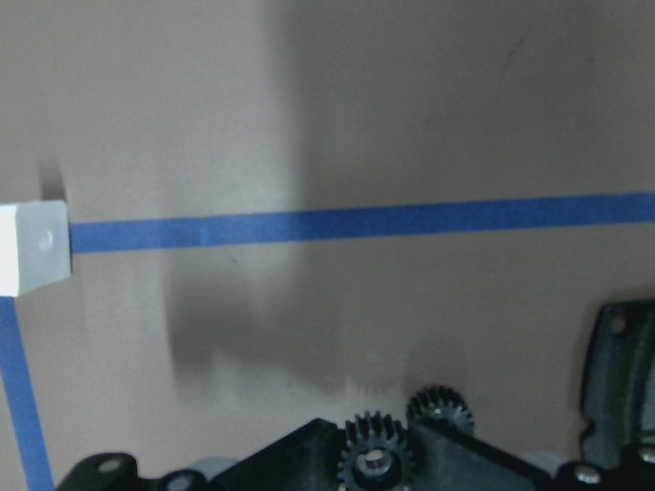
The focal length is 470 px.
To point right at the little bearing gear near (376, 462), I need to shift 0.001 m right and 0.002 m down.
